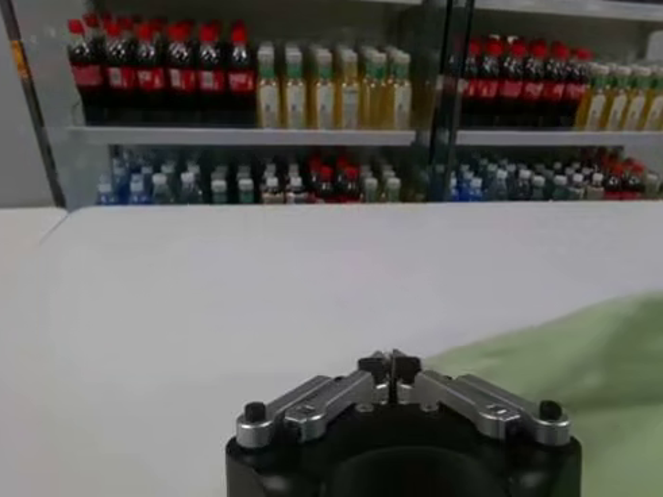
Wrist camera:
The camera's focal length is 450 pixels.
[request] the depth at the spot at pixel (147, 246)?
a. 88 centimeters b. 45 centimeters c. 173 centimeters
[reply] b.
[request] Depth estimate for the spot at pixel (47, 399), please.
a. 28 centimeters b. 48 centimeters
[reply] a.
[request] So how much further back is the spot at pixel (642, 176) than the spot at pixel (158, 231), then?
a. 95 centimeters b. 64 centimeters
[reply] a.
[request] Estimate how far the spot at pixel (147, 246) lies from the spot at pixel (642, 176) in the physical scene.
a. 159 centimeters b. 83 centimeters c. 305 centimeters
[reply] a.
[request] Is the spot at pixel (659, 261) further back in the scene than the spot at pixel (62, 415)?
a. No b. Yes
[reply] b.
